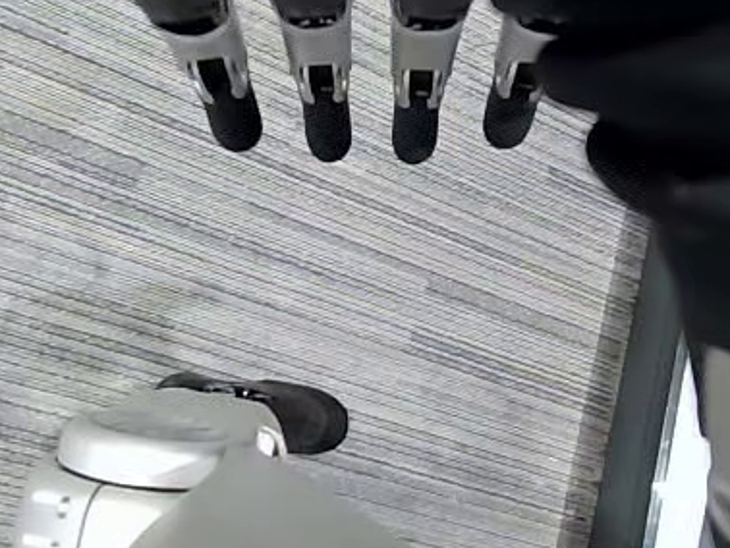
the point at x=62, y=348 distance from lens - 587 mm
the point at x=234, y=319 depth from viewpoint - 630 mm
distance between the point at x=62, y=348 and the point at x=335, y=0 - 529 mm
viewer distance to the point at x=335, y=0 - 154 mm
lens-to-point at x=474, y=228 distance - 715 mm
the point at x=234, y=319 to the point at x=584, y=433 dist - 436 mm
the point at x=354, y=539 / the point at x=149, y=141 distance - 555 mm
